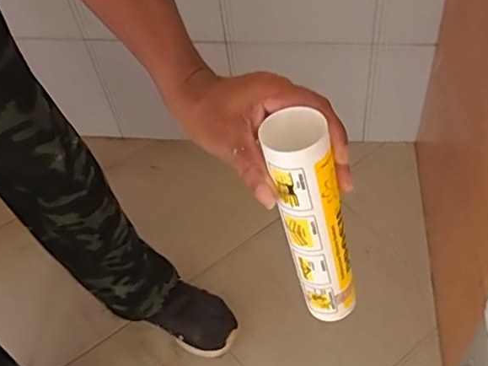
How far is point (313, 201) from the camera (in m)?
0.425
